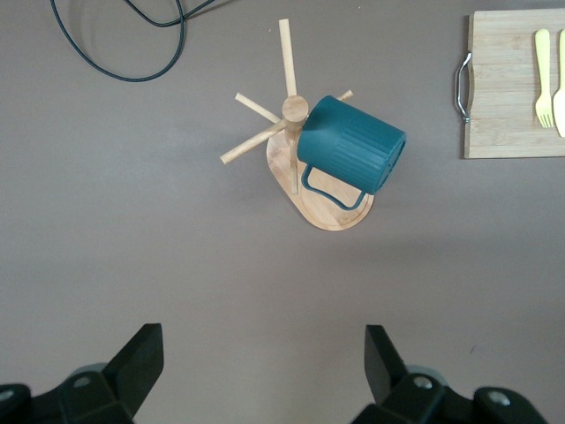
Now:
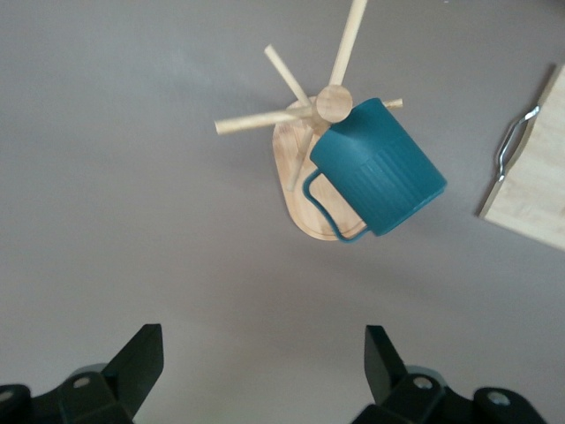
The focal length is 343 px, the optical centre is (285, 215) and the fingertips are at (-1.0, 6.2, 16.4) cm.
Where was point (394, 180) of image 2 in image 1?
[363, 146]
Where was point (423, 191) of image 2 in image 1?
[387, 144]
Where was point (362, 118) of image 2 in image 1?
[323, 113]
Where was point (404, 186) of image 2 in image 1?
[372, 147]
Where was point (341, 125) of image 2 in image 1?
[309, 124]
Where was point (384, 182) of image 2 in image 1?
[357, 150]
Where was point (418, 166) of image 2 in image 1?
[377, 129]
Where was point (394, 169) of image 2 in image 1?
[359, 138]
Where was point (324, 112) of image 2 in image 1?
[291, 117]
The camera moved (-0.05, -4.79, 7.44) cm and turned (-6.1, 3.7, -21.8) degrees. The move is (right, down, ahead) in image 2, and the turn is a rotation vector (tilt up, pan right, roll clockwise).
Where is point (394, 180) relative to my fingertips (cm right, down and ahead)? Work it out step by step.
Same point in image 1: (363, 146)
Lens distortion: small
With the camera's turn undone = (363, 146) rotated by (6.1, -3.7, 21.8) degrees = (369, 140)
Parallax in y = 140 - 180 = -40 px
Pixels from centre = 140 - 215 = -75 px
Depth = (focal length * move down - pixels from centre * move ahead) / parallax = (343 * (-4.79) - (-75) * 7.44) / (-40) = (-1642.97 - (-558)) / (-40) = -1084.97 / (-40) = 27.1 cm
Right of the camera = (x - centre x) * depth / focal length = (394 - 285) * 27.1 / 343 = 8.6 cm
Down from the camera = (y - centre y) * depth / focal length = (180 - 215) * 27.1 / 343 = -2.8 cm
From the fingertips = (right, down, depth) - fingertips = (8.6, -2.8, 27.1) - (-1.0, 6.2, 16.4) = (9.6, -9.0, 10.7) cm
Between the fingers? no
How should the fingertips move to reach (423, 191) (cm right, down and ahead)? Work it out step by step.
Same point in image 1: (387, 144)
Lens distortion: small
With the camera's turn undone = (387, 144) rotated by (6.1, -3.7, 21.8) degrees = (392, 147)
Parallax in y = 147 - 191 = -44 px
Pixels from centre = 147 - 215 = -68 px
Depth = (focal length * move down - pixels from centre * move ahead) / parallax = (343 * (-4.79) - (-68) * 7.44) / (-44) = (-1642.97 - (-505.92)) / (-44) = -1137.05 / (-44) = 25.8 cm
Right of the camera = (x - centre x) * depth / focal length = (423 - 285) * 25.8 / 343 = 10.4 cm
Down from the camera = (y - centre y) * depth / focal length = (191 - 215) * 25.8 / 343 = -1.8 cm
From the fingertips = (right, down, depth) - fingertips = (10.4, -1.8, 25.8) - (-1.0, 6.2, 16.4) = (11.4, -8.0, 9.4) cm
Between the fingers? no
